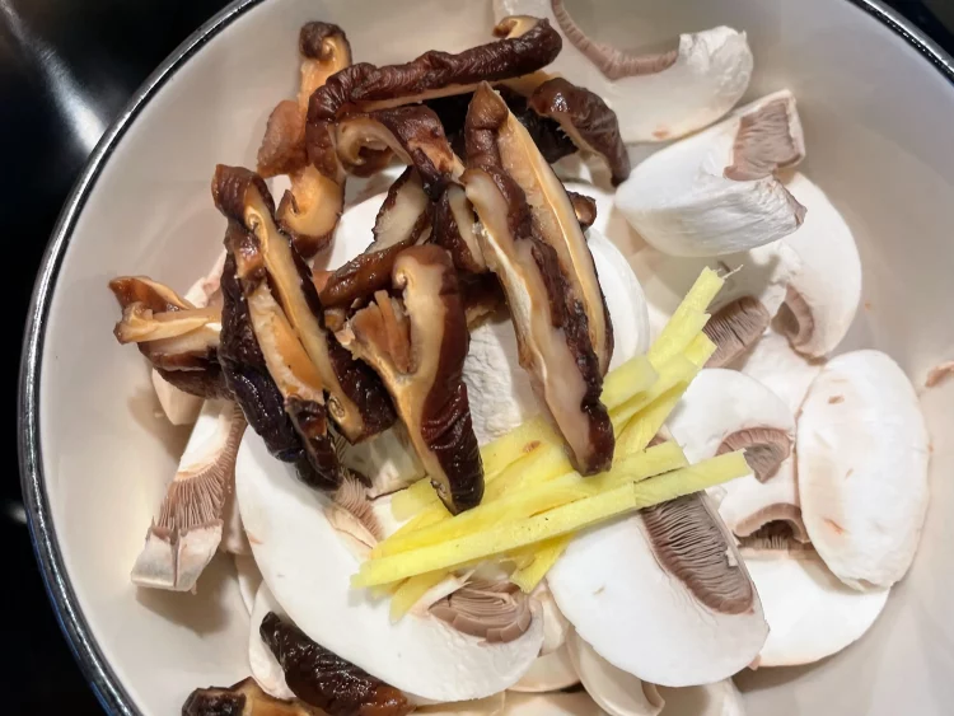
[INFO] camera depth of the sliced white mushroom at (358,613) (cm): 20
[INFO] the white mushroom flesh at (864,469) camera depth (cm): 22
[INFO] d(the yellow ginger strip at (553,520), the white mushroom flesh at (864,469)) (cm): 6
